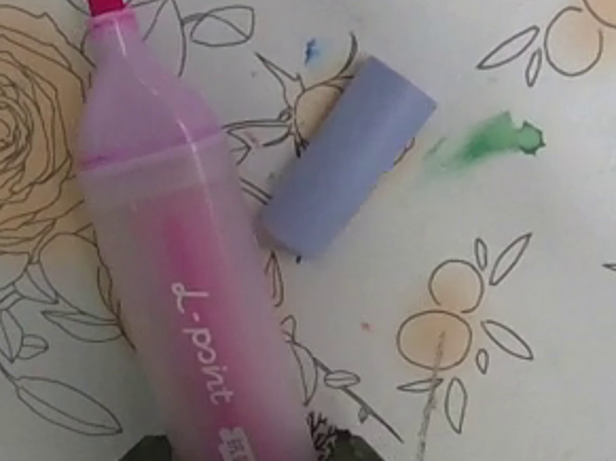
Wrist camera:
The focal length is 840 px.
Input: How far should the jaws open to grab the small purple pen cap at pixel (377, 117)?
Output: 1.2 centimeters
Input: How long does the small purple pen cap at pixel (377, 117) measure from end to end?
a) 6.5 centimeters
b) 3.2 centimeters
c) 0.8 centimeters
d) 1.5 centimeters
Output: b
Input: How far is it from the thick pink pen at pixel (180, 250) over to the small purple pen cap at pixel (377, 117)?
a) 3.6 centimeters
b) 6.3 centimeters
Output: a
